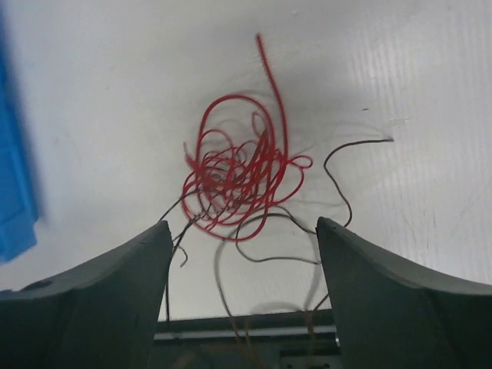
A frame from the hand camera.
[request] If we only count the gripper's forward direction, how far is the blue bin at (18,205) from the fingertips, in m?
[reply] Something like 0.092 m.
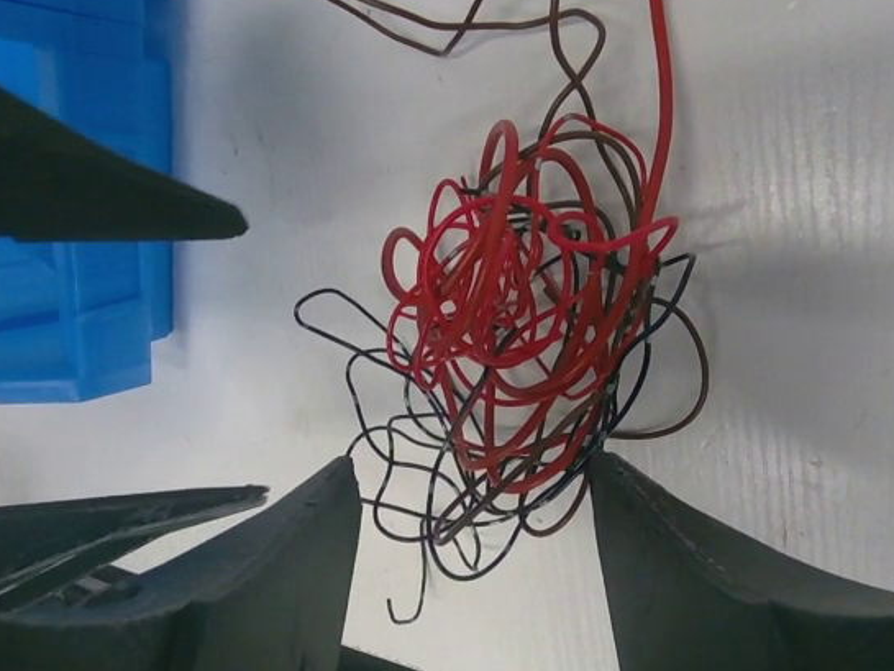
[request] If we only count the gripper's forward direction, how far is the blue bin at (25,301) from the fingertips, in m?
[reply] Something like 0.161 m.
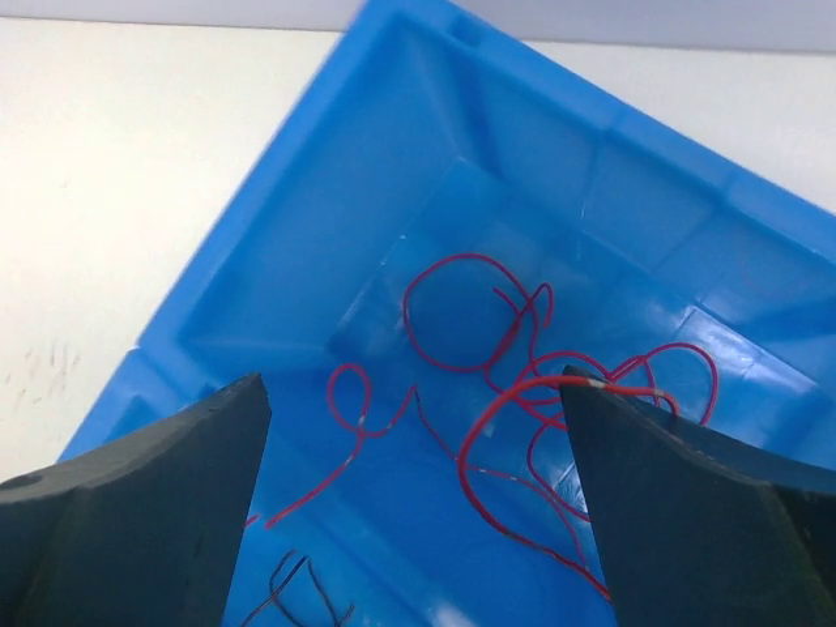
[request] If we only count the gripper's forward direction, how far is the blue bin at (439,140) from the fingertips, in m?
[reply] Something like 0.125 m.
